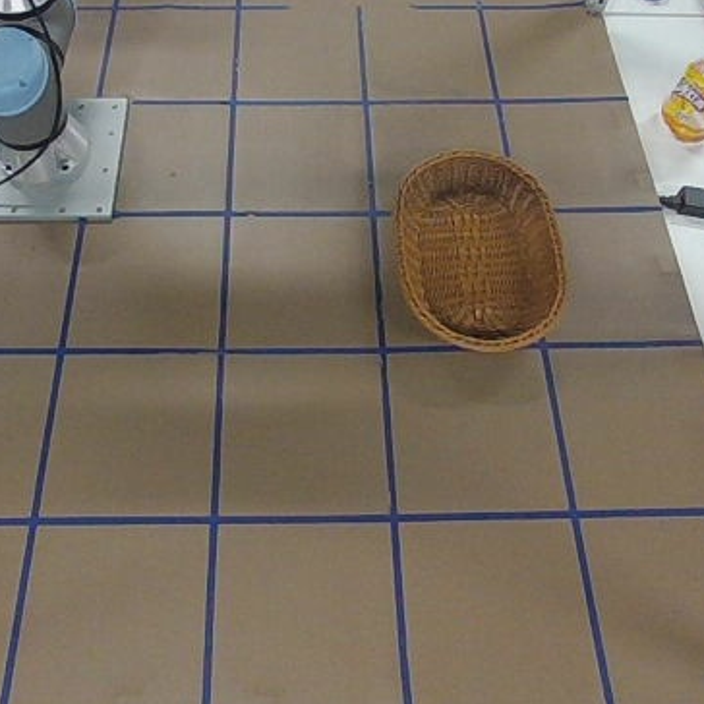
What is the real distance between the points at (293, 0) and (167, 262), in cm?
62.8
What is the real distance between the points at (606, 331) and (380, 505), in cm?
43.4
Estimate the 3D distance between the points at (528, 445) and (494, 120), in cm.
57.8
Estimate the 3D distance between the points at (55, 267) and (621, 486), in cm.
89.4
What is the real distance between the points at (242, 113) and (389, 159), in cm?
28.2
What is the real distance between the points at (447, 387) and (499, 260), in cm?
22.5
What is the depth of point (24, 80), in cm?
102.4
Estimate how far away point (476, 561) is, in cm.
91.9
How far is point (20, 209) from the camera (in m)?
1.177
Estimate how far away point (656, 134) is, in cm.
135.4
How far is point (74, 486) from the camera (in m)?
0.971
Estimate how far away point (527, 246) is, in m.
1.113
